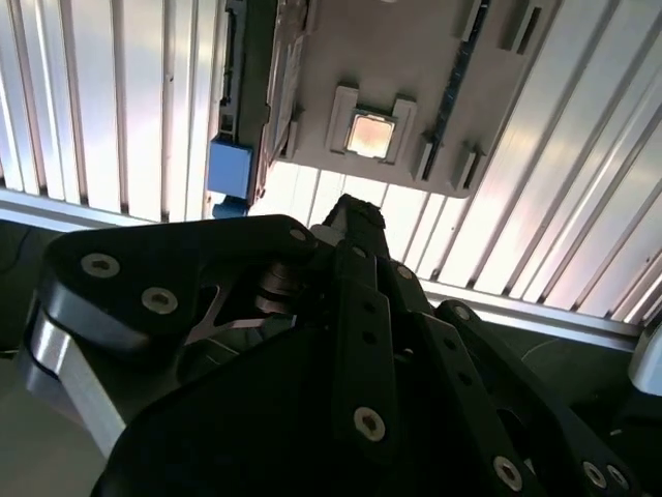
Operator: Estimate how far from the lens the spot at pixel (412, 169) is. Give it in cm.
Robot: Somewhere near 35.4 cm.
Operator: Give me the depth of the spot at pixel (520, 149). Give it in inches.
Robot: 13.9 in.
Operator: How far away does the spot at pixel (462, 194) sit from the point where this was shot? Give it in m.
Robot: Around 0.367 m.
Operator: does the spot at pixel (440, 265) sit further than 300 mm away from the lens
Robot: Yep
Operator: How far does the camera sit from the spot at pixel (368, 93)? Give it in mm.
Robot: It's 326 mm away.
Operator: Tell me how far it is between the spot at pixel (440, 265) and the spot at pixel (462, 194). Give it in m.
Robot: They're about 0.086 m apart.
